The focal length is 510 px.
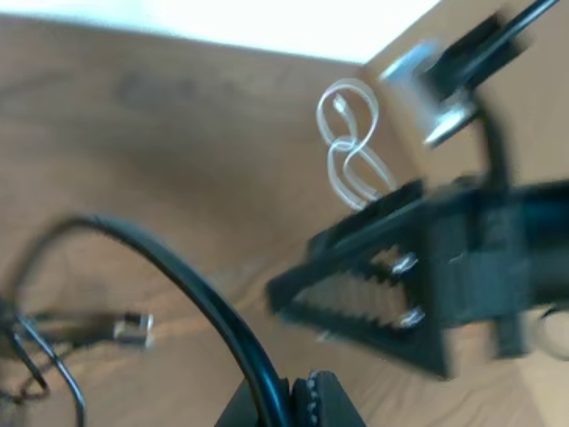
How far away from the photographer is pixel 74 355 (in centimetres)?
39.7

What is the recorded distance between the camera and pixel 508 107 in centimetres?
81.7

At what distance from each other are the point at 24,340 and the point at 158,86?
1.056ft

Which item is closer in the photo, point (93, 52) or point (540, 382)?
point (93, 52)

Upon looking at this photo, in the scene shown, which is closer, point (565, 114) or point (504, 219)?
point (504, 219)

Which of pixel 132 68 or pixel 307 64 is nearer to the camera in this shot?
pixel 132 68

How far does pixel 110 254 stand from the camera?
1.493 feet

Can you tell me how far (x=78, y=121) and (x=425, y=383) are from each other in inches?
21.20

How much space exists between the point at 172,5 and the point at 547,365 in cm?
80.1

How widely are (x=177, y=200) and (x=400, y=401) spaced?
372mm

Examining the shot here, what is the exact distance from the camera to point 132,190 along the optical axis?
50.2cm

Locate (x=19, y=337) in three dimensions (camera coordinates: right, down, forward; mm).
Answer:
(-197, 92, 377)

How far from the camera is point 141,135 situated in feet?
1.769

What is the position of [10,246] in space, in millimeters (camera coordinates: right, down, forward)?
(-215, 26, 400)

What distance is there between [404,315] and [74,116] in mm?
413

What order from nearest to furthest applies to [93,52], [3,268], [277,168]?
[3,268], [93,52], [277,168]

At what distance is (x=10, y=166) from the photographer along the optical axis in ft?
1.404

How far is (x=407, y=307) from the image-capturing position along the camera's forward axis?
0.187 metres

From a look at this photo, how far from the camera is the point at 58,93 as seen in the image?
1.610ft

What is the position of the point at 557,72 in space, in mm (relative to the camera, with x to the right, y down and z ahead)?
(415, -214, 764)

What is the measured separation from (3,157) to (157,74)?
218 mm

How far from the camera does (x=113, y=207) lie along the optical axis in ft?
1.567

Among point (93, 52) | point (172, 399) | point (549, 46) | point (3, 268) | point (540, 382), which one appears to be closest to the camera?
point (3, 268)
